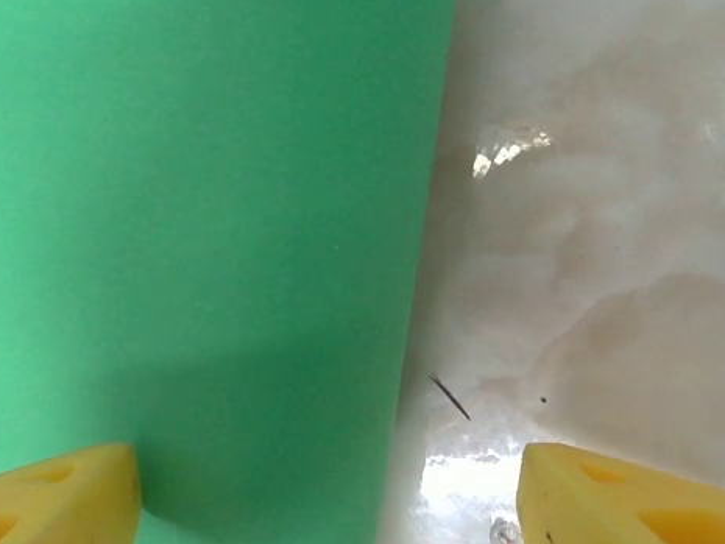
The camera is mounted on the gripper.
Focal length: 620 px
Judging by eye, the sheet at column 192, row 172 is 92 mm from the camera.
A string stretched from the point at column 231, row 356 to the sheet at column 192, row 172 would measure 30 mm.
Seen from the camera, the point at column 594, row 247 lies at a depth of 99 mm.
The estimated depth of the point at column 699, row 363 from the camera is 98 mm.
The 3D distance between the point at column 699, row 363 and the point at column 181, row 300 comes to 81 mm.
